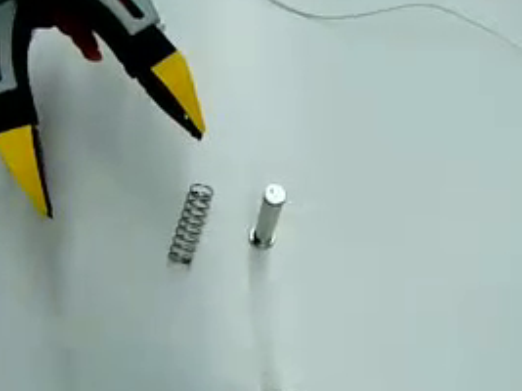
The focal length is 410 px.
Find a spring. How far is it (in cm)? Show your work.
Position in the image: (192, 221)
Edges: (177, 263), (204, 184)
Size in pixels = √((204 − 177)² + (263 − 184)²) = 83 px
True size ≈ 5.5 cm
Depth = focal length × true size ÷ size in pixels = 410 × 5.5 ÷ 83 = 27.2 cm
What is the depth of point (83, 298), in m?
0.237
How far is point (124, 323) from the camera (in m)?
0.234
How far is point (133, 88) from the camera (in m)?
0.307
